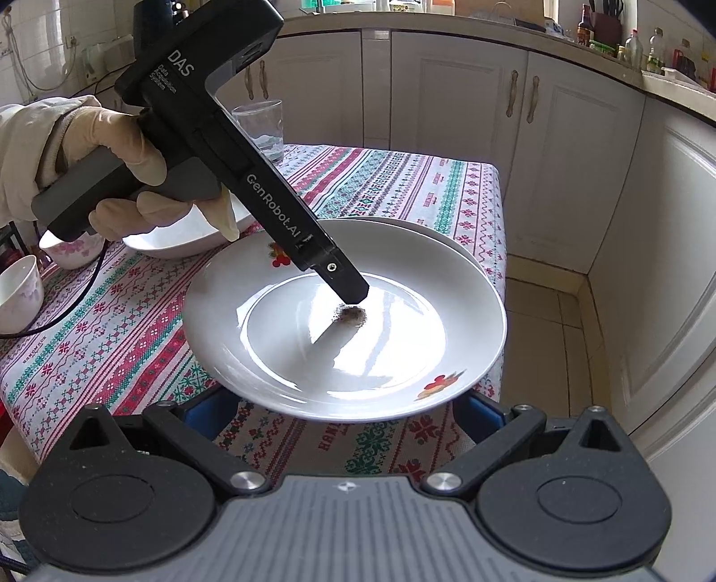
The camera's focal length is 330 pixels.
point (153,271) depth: 0.298 meters.
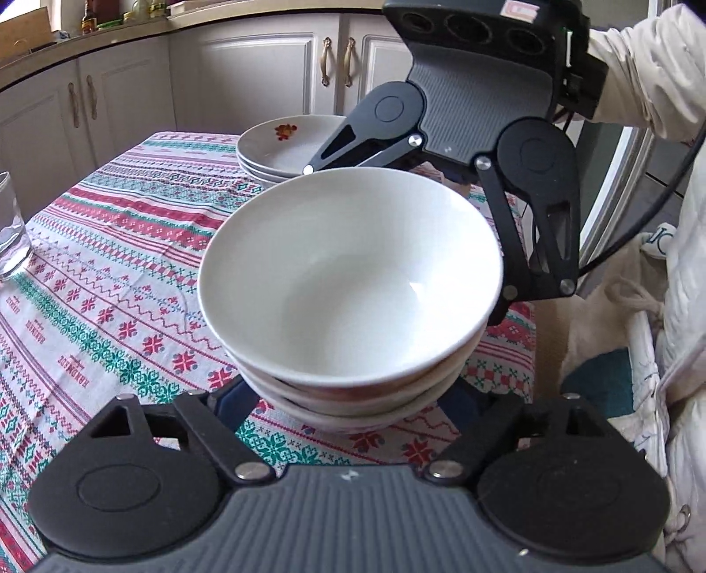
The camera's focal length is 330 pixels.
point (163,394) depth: 0.160 meters.
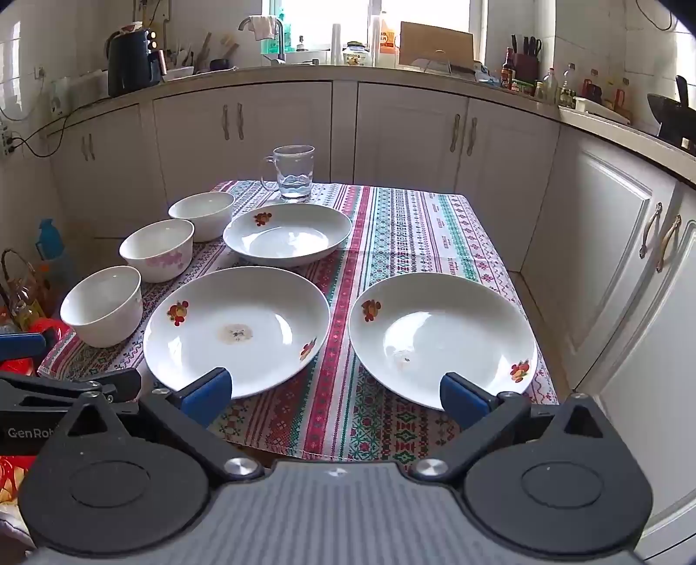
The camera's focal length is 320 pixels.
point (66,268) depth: 1.190 meters.
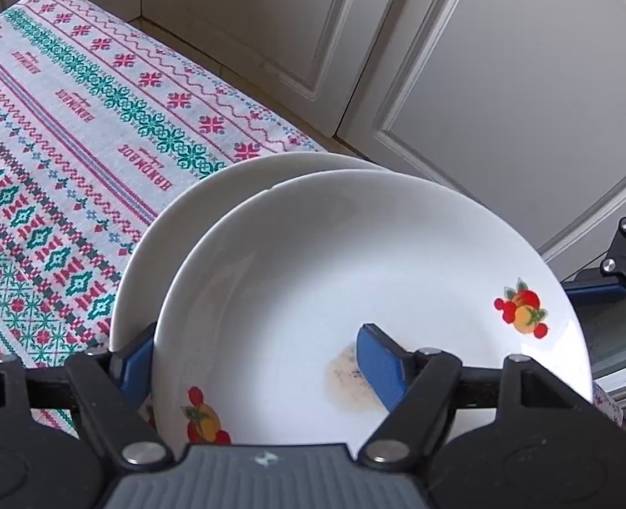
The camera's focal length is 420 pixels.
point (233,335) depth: 0.148 meters.
